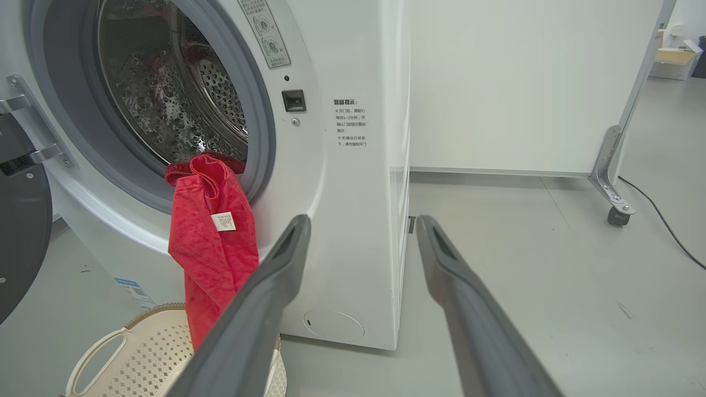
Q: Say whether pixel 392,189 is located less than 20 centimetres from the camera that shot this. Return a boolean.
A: False
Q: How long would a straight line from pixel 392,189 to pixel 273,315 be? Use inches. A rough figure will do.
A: About 9 inches.
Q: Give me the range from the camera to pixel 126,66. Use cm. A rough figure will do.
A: About 44 centimetres.
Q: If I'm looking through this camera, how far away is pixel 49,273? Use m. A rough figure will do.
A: About 0.75 metres.
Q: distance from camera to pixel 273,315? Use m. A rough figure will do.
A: About 0.07 metres.
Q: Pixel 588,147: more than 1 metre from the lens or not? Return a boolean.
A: False
